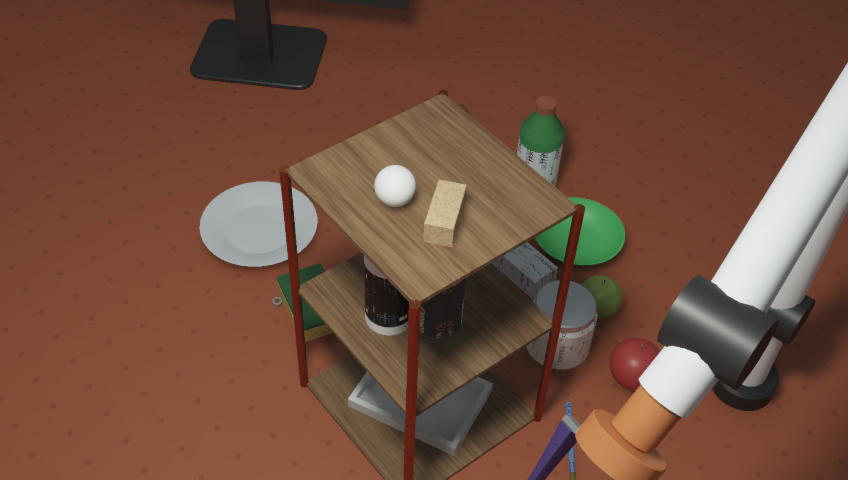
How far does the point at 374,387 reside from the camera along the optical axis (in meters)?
1.41

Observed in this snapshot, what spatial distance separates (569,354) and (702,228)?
366 mm

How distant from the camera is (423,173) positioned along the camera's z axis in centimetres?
112.4

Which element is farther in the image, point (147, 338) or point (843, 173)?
point (147, 338)

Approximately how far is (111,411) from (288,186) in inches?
18.01

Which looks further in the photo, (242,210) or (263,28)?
(263,28)

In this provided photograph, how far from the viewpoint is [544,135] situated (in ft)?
5.15

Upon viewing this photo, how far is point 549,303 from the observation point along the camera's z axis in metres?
1.40

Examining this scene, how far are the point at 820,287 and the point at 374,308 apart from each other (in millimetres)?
741

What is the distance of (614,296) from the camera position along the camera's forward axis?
4.831 feet

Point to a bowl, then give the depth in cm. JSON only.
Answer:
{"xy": [593, 238], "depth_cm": 160.9}

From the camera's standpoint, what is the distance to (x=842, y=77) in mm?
945

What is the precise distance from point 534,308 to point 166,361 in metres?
0.52

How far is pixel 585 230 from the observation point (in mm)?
1619

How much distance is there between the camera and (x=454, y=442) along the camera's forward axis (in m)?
1.34

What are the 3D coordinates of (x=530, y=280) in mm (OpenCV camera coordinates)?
(153, 58, 1509)

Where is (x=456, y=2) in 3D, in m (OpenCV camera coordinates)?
(0.062, -0.455, 2.018)

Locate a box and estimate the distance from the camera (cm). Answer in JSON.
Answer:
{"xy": [445, 213], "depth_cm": 104.7}

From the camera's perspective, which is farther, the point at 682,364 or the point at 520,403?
the point at 520,403
